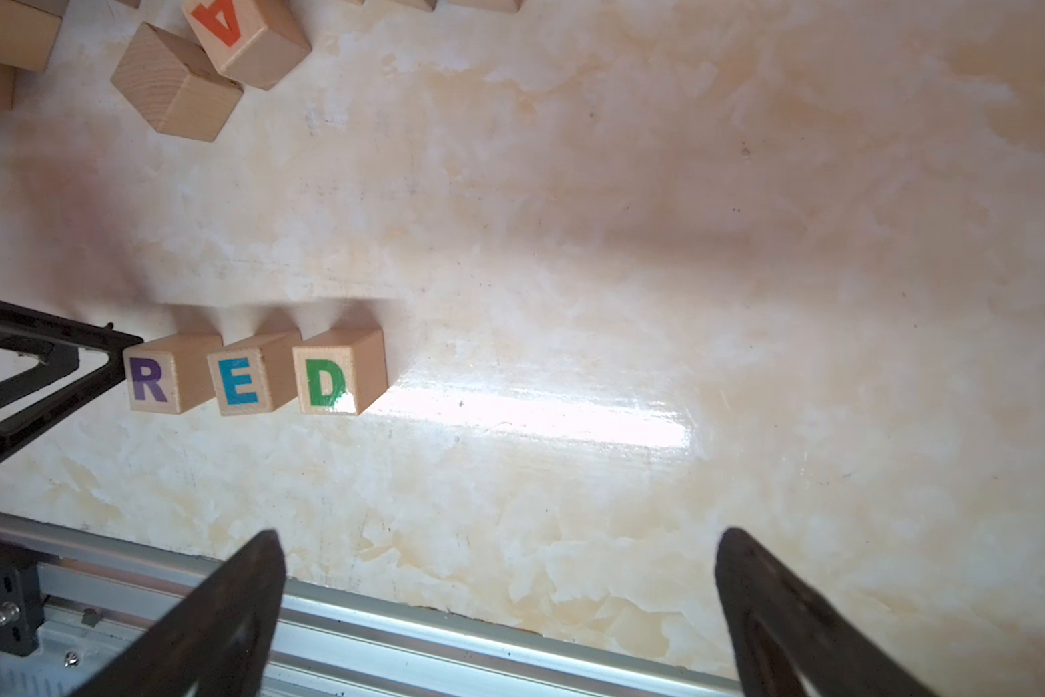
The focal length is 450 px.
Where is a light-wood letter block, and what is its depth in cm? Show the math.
Pixel: (339, 361)
Opposite edges: (296, 376), (386, 367)
Apparent size = sqrt((386 - 296)^2 + (376 - 367)^2) = 90 px
Physical size ≈ 3.9 cm
Depth = focal length * physical size / apparent size = 450 * 3.9 / 90 = 19.5 cm
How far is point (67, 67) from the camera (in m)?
0.229
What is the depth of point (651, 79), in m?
0.178
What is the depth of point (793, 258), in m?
0.178
